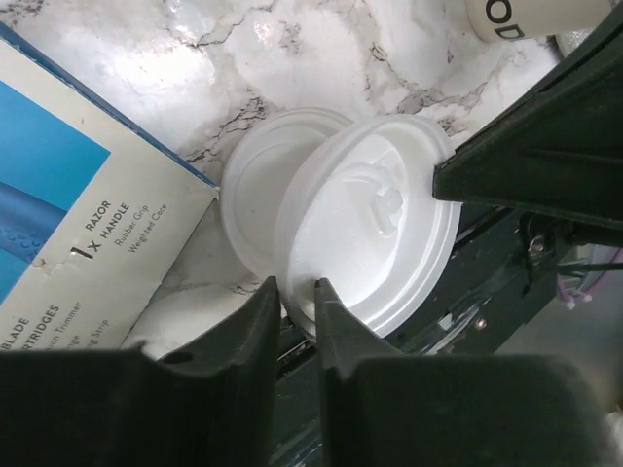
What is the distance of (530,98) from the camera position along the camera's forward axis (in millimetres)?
137

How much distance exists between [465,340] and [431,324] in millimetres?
48

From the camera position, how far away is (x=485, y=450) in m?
0.029

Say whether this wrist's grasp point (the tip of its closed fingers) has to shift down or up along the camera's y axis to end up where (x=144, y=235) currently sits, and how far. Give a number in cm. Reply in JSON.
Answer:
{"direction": "up", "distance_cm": 2.0}

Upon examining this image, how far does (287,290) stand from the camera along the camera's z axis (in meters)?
0.134

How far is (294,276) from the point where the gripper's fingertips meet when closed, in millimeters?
12

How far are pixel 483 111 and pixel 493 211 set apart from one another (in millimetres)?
88

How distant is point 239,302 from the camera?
8.10 inches

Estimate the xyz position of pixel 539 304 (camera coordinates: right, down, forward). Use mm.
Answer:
(237, 69, 397)

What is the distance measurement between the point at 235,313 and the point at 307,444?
0.600 feet

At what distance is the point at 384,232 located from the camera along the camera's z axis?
16.3 centimetres

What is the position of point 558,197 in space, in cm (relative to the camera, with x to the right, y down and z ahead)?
(9.1, -1.5, 14.1)

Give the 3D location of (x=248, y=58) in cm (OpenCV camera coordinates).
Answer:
(-3.2, -8.9, 18.7)

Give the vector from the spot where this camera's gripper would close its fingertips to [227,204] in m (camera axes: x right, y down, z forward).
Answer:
(-0.036, -0.035, 0.039)

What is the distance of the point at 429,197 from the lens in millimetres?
166

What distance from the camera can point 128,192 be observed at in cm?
13.8

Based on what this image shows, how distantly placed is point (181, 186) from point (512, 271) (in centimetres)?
32.4

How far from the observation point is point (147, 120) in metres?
0.166

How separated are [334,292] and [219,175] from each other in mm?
96

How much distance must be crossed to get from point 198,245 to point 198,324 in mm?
41

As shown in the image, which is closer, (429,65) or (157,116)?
(157,116)

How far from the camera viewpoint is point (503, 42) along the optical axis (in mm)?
300

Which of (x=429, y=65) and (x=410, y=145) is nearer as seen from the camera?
(x=410, y=145)

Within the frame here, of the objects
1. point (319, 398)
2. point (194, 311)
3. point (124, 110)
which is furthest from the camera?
point (319, 398)

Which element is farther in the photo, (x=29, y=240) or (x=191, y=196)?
(x=191, y=196)

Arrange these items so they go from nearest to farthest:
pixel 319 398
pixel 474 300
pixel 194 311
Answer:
pixel 194 311
pixel 319 398
pixel 474 300

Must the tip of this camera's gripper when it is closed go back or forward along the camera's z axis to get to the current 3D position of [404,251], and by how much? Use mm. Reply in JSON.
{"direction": "forward", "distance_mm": 22}
